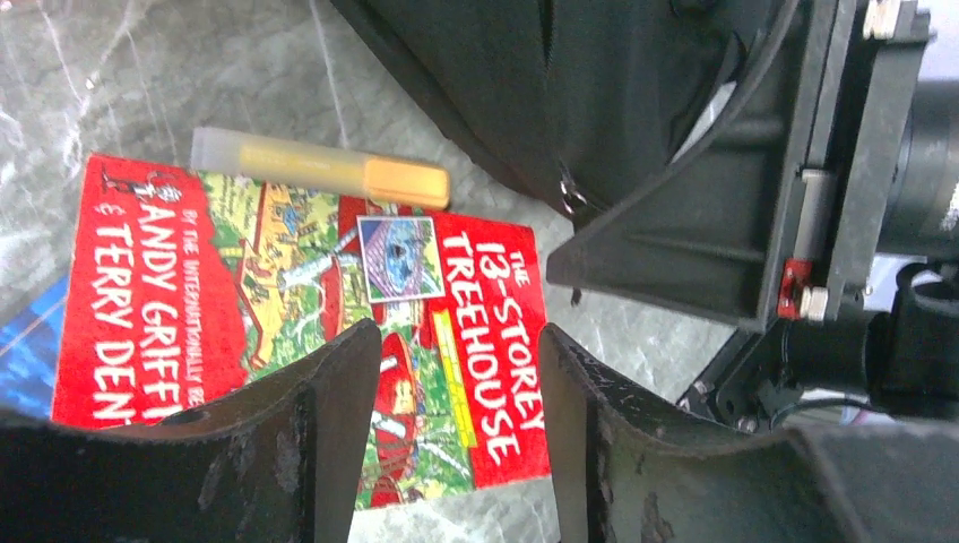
Suppose the glossy red paperback at 283,284 gets nudged to the right in the picture; would it end up more centred? -> Yes.
If y coordinates were measured upward from the bottom edge of the photo, which of the orange-capped marker at 329,172 or the glossy red paperback at 283,284 would have the smaller y? -> The glossy red paperback.
